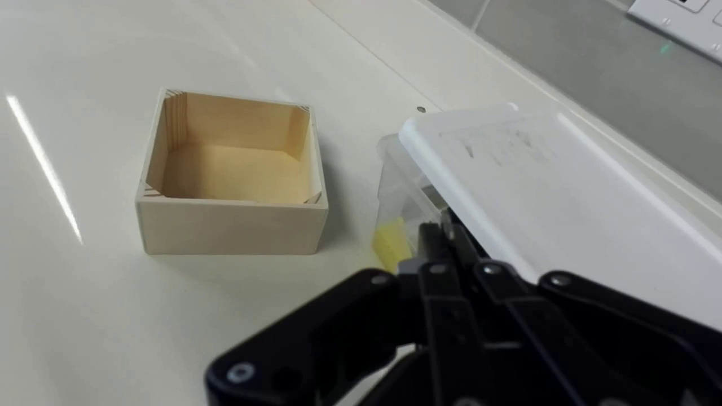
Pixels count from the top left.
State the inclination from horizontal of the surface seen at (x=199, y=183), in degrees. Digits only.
2
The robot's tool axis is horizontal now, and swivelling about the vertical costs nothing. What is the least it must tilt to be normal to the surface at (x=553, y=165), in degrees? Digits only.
89
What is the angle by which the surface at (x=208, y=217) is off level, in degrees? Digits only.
89
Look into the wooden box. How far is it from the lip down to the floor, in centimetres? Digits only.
5.9
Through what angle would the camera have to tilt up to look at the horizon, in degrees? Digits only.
45
